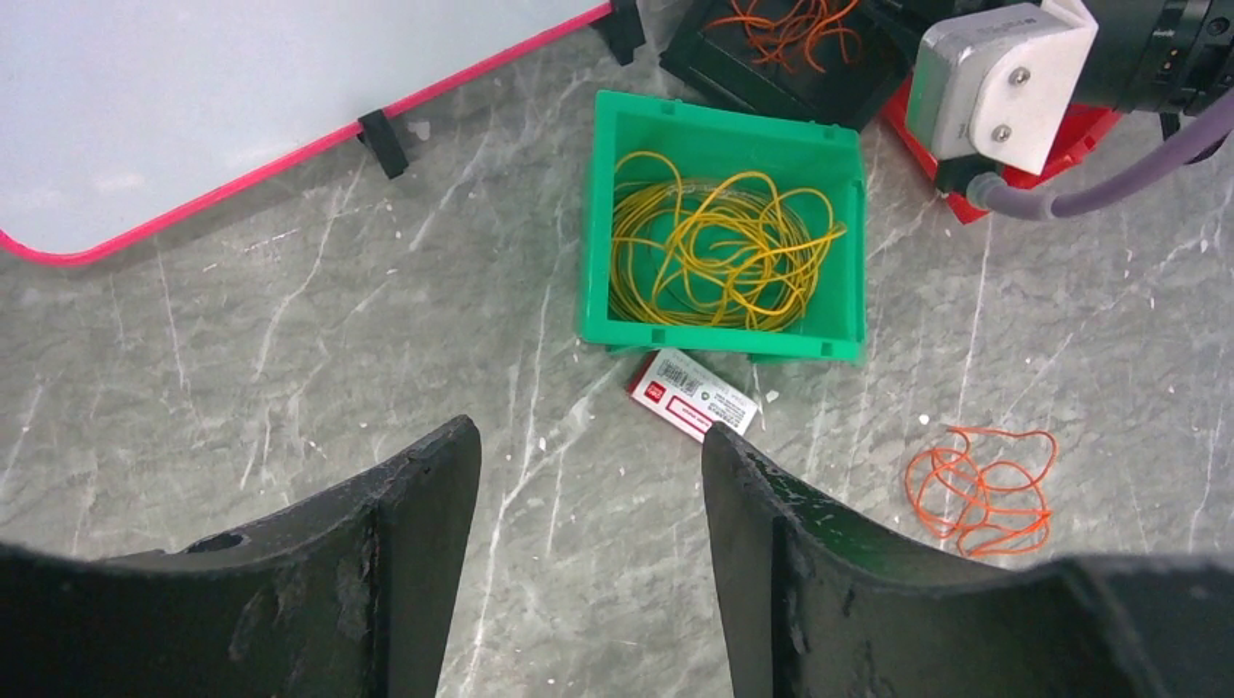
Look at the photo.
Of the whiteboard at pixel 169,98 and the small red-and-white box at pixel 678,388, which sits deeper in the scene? The small red-and-white box.
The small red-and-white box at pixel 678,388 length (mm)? Approx. 71mm.
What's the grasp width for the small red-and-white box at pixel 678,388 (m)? Approx. 0.036m.
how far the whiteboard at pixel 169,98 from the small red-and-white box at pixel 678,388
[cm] Approx. 28.4cm.
